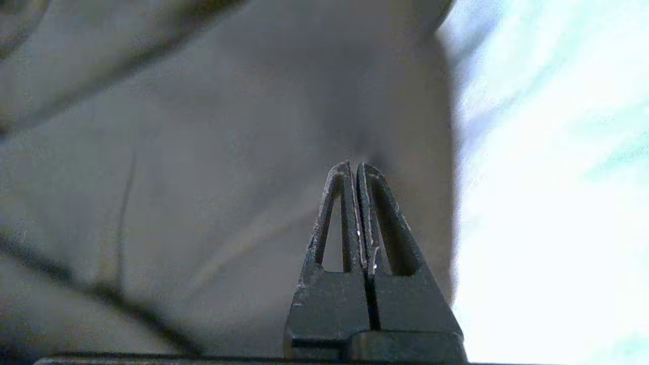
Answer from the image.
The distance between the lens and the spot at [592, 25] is 15 centimeters.
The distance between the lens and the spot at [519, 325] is 20 centimeters.
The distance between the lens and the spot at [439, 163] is 17 centimeters.
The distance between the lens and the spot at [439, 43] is 16 centimeters.
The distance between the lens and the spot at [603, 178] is 17 centimeters.
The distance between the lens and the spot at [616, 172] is 17 centimeters.
